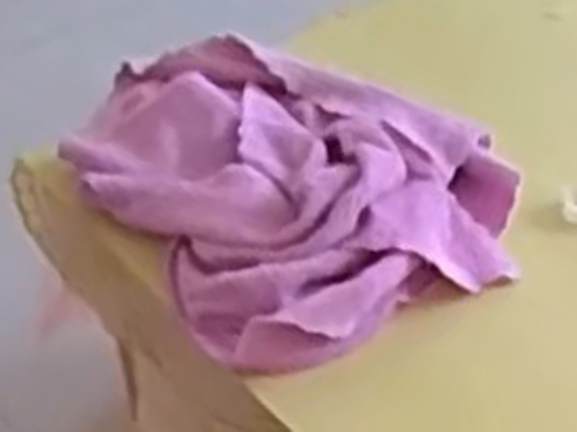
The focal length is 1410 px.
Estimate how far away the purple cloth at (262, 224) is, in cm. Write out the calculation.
Endpoints: (75, 177), (519, 177)
Physical size: about 22.3 cm
Size in the image = 519 - 75 = 444 px
Distance = focal length * physical size / size in the image = 1410 * 22.3 / 444 = 70.8 cm
